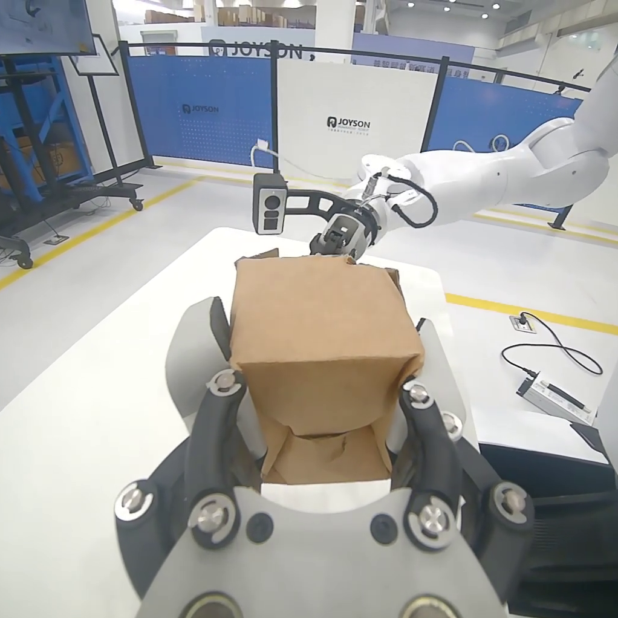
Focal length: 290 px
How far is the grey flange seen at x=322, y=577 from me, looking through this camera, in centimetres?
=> 5.2 cm
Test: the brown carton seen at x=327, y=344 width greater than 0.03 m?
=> Yes
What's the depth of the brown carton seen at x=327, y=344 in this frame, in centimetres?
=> 10.7 cm
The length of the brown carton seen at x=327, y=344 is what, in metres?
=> 0.111 m
